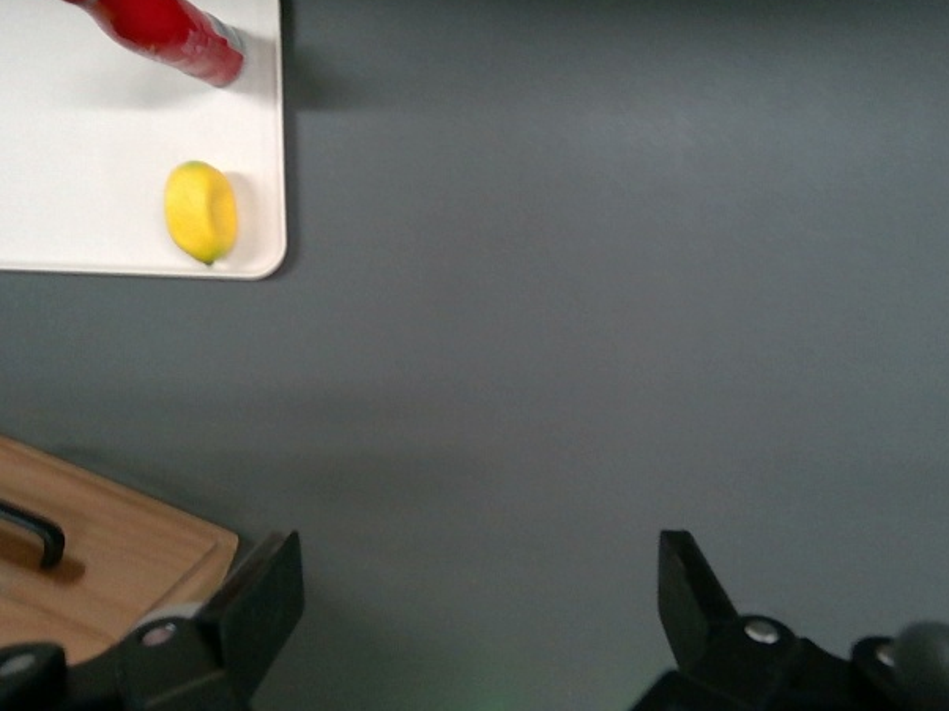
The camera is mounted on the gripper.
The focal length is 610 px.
<question>How far does the TCP still need to travel forward to reach the level of the bottle at (131, 5)?</question>
<answer>I'd say 0.257 m.</answer>
<question>What's the left-right and up-down distance between where the gripper is pointing and the bottle at (131, 5)?</question>
<answer>The move is 0.233 m to the left and 0.230 m up.</answer>
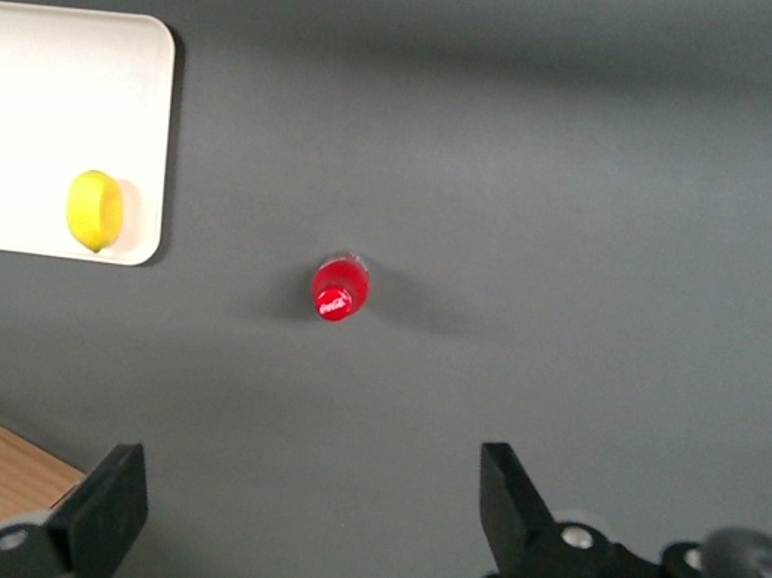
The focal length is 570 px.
<question>How far does the TCP still need to travel forward to reach the level of the red cap at (340, 283)?</question>
<answer>I'd say 0.303 m.</answer>
